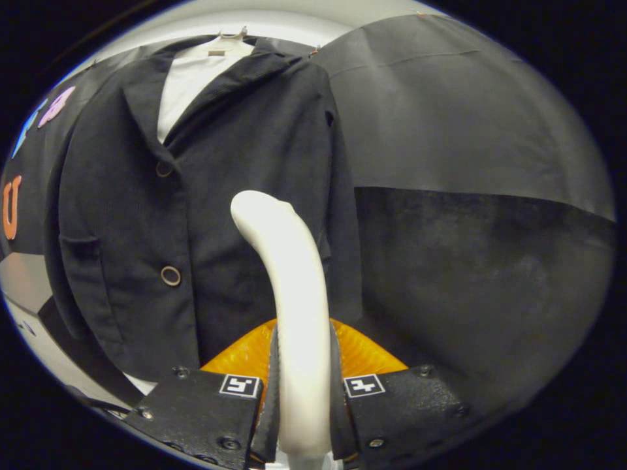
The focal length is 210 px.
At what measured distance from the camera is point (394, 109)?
28.5cm

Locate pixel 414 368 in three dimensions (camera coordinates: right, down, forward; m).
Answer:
(0.046, 0.068, 0.067)

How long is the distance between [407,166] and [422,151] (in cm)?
3.8

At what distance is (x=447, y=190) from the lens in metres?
0.245

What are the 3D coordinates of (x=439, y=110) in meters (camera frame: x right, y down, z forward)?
(0.203, -0.228, 0.229)

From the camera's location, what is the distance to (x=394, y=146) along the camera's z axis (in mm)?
294

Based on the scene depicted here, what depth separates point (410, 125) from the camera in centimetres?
27.0

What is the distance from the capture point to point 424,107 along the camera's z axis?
24.7cm

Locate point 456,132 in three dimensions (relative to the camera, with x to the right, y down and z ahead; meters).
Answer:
(0.213, -0.175, 0.218)

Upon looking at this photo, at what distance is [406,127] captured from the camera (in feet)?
0.903

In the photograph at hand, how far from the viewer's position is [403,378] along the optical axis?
0.061 meters

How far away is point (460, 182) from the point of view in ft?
0.754

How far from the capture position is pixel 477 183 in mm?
210
